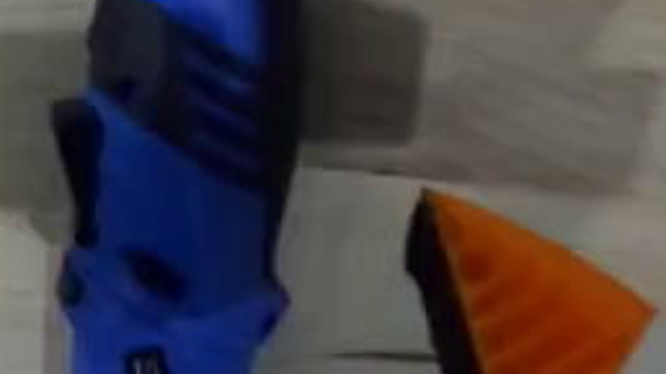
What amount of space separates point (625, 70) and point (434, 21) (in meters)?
0.052

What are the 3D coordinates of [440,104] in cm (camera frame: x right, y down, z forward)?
(2.6, -2.1, 24.6)

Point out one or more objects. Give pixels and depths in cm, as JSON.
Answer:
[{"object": "screwdriver", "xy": [179, 176], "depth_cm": 20.0}]

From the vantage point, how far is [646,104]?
0.257 meters

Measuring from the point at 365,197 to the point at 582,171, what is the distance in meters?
0.057

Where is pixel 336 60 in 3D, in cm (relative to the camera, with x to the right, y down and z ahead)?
(0.0, -3.1, 23.4)

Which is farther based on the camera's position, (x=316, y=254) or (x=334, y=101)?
(x=316, y=254)

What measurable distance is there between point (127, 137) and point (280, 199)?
0.130 ft

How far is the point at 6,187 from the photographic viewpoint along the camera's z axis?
0.765 ft

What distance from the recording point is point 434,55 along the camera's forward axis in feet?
0.784

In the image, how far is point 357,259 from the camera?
0.867 feet

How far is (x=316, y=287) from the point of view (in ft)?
0.873

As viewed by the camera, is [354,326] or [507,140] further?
[354,326]

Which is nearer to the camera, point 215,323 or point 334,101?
point 215,323

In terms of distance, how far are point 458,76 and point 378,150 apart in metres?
0.027

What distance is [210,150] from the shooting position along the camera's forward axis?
0.198 m

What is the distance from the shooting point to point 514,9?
0.237 meters

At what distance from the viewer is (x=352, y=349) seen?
0.279m
